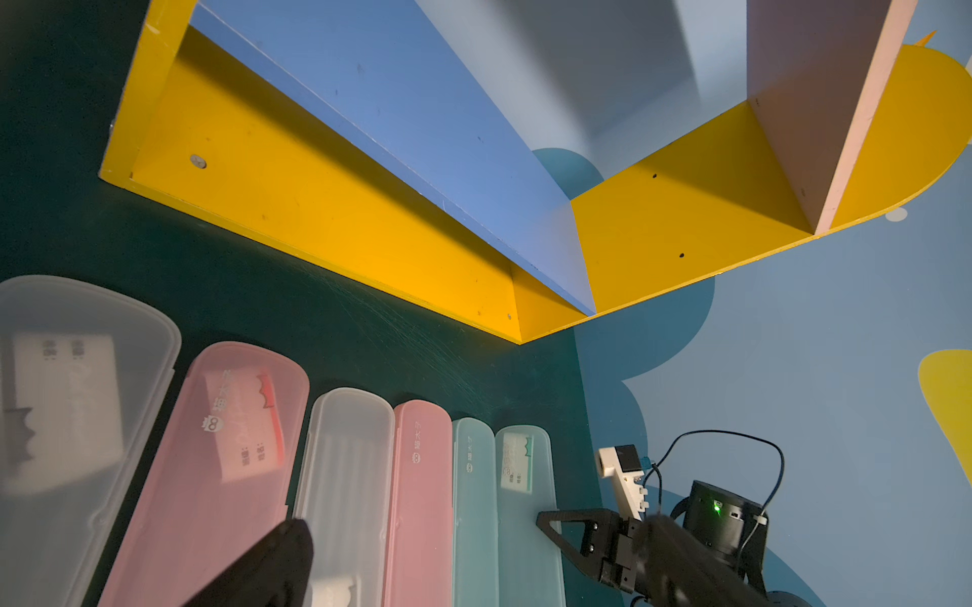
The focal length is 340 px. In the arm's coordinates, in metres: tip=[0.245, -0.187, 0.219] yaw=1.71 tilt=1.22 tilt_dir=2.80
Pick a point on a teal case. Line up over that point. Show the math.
Teal case: pixel (474, 443)
Where the gripper would land: (217, 531)
Error right in the picture ≈ 0.235 m
Error up in the picture ≈ 0.086 m
Picture right, in the arm's axes = (cos(yaw), sin(yaw)) = (cos(1.71), sin(1.71)) = (-0.139, 0.990)
Picture up, in the arm's axes = (-sin(yaw), cos(yaw)) = (-0.990, -0.139)
Move = error right × picture right + error up × picture up = 0.235 × (-0.139, 0.990) + 0.086 × (-0.990, -0.139) = (-0.118, 0.221) m
Goal = tip + move = (0.245, -0.187) + (-0.118, 0.221) = (0.127, 0.034) m
Distance to move = √((-0.118)² + 0.221²) = 0.251 m
Lined up before moving (within 0.02 m)? 0.251 ≥ 0.02, so no
